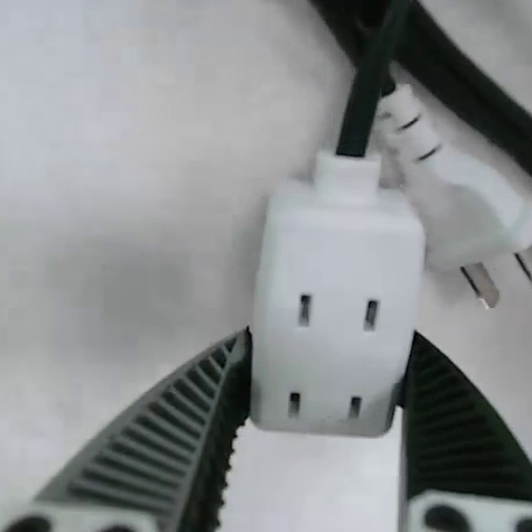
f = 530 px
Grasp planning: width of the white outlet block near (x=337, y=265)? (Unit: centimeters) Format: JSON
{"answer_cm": 3.1}
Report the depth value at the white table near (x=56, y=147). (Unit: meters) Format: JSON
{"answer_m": 0.109}
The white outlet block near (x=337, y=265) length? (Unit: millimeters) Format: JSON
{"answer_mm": 57}
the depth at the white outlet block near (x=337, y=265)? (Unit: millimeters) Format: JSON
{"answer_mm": 97}
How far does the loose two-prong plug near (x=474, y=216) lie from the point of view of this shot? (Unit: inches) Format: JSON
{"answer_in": 4.5}
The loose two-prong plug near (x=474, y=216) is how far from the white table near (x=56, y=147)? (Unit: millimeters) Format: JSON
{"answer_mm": 89}
